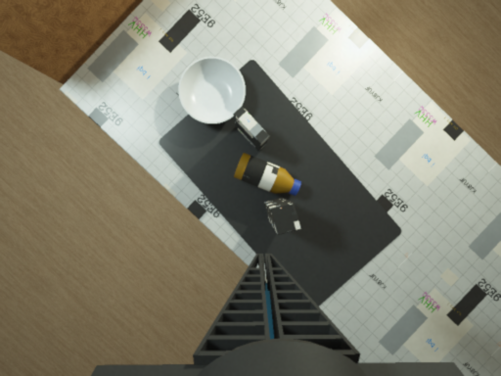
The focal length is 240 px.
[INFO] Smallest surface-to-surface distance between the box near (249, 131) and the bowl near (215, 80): 1.1 cm
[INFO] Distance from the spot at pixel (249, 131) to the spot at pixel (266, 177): 9.0 cm
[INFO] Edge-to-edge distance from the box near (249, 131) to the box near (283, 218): 10.1 cm
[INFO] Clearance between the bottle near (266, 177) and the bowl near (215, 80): 6.8 cm
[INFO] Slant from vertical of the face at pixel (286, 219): 90 degrees
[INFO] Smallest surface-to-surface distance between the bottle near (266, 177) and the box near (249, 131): 1.6 cm
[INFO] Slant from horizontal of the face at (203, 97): 1 degree
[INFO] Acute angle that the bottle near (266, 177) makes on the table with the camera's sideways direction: 22 degrees
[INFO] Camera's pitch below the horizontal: 89 degrees
